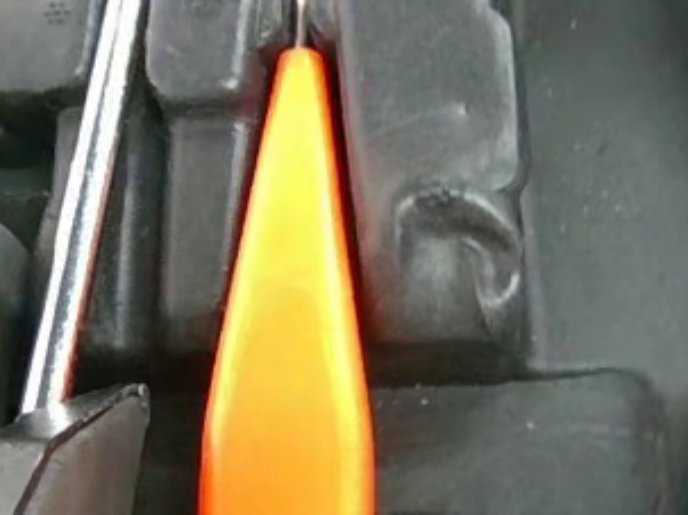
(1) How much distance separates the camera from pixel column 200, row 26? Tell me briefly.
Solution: Around 113 millimeters.
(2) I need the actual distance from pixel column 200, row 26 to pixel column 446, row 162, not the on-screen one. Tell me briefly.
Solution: Estimated: 36 millimeters.
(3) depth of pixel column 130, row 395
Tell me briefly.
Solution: About 101 millimeters.
